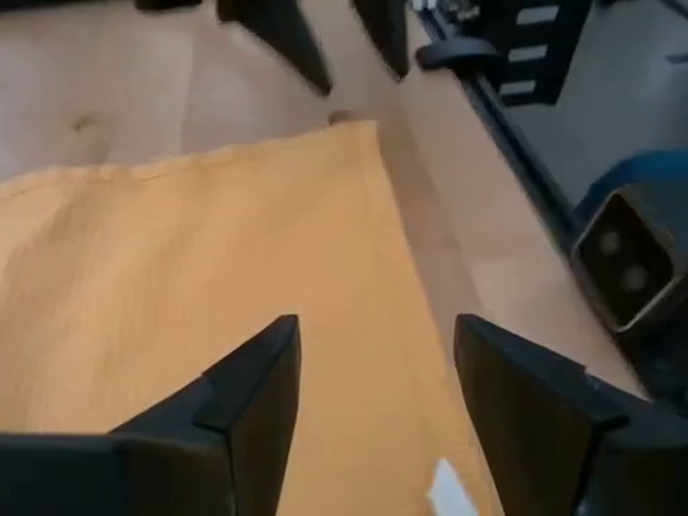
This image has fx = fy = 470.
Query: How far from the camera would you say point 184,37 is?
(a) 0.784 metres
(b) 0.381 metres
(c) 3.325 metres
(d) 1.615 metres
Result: (b) 0.381 metres
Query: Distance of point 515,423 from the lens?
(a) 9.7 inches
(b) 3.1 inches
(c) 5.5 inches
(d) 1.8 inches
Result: (b) 3.1 inches
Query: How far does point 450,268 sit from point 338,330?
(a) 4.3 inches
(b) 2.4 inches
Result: (b) 2.4 inches
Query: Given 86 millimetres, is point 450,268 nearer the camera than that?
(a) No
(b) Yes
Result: (a) No
